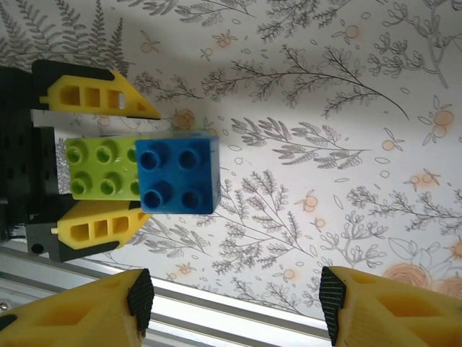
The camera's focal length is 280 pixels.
**Question:** With a barrier placed midway between the blue brick at (177, 173) and the lime brick at (101, 170), which side of it in the image, left or right, would the arm reach to grab the lime brick at (101, 170)?
(A) right
(B) left
**Answer:** B

**Question:** Hauling the lime brick at (101, 170) over to the blue brick at (177, 173), which side of the lime brick at (101, 170) is the leading side, left or right?
(A) right
(B) left
**Answer:** A

